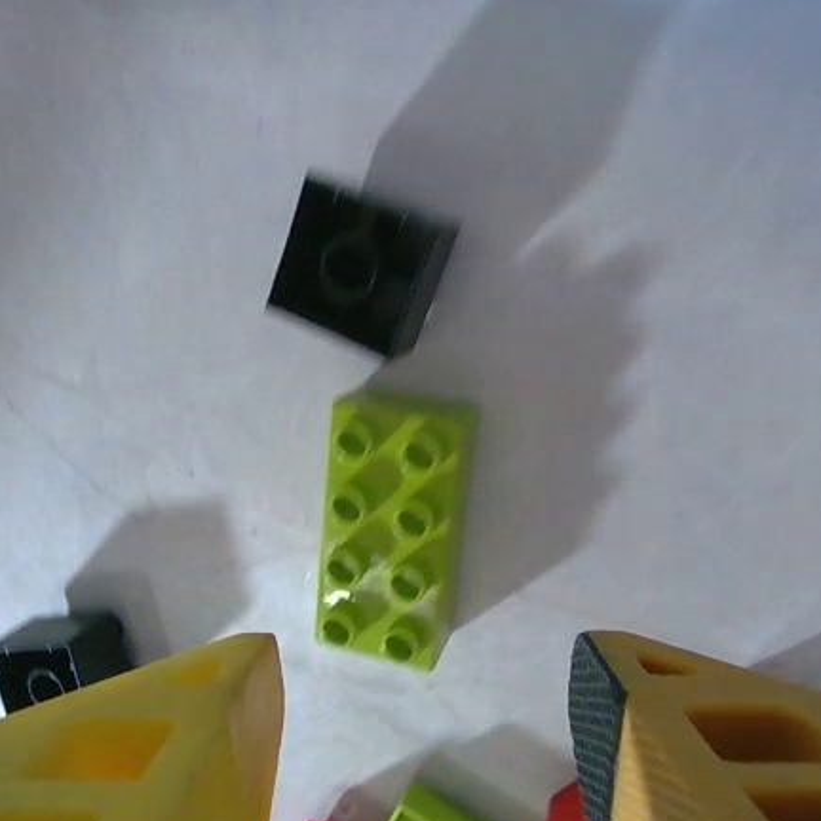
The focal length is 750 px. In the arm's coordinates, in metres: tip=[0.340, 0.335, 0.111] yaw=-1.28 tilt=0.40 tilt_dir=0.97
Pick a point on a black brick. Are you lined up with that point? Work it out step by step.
Black brick: at (362, 291)
Where the gripper would land: (525, 478)
Offset right in the image: about -0.032 m
Offset up in the image: about 0.046 m
Image right, in the arm's axes = (cos(yaw), sin(yaw)) = (cos(-1.28), sin(-1.28)) = (0.287, -0.958)
Image up, in the arm's axes = (-sin(yaw), cos(yaw)) = (0.958, 0.287)
Move = offset right * image right + offset up * image up = -0.032 * (0.287, -0.958) + 0.046 * (0.958, 0.287) = (0.035, 0.044) m
Target = tip + move = (0.340, 0.335) + (0.035, 0.044) = (0.375, 0.379) m
Distance to move = sqrt(0.035^2 + 0.044^2) = 0.056 m
Lined up (within 0.02 m)? 0.056 >= 0.02, so no
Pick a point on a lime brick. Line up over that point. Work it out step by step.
Lime brick: at (398, 527)
Where the gripper would land: (525, 478)
Offset right in the image: about -0.026 m
Offset up in the image: about -0.008 m
Image right, in the arm's axes = (cos(yaw), sin(yaw)) = (cos(-1.28), sin(-1.28)) = (0.287, -0.958)
Image up, in the arm's axes = (-sin(yaw), cos(yaw)) = (0.958, 0.287)
Move = offset right * image right + offset up * image up = -0.026 * (0.287, -0.958) + (-0.008) * (0.958, 0.287) = (-0.015, 0.023) m
Target = tip + move = (0.340, 0.335) + (-0.015, 0.023) = (0.325, 0.358) m
Distance to move = sqrt((-0.015)^2 + 0.023^2) = 0.027 m
Lined up already (within 0.02 m)? 0.027 >= 0.02, so no
